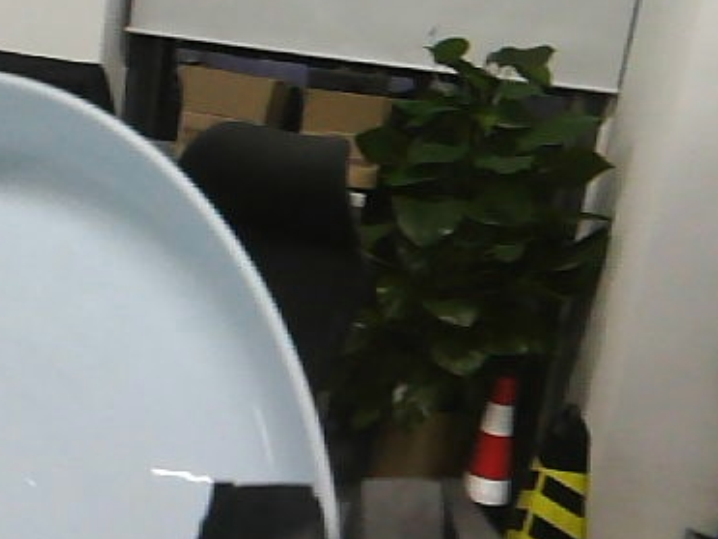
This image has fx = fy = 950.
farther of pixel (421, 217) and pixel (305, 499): pixel (421, 217)
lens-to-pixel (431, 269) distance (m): 2.31
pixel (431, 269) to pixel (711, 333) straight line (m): 0.67
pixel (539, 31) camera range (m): 2.99
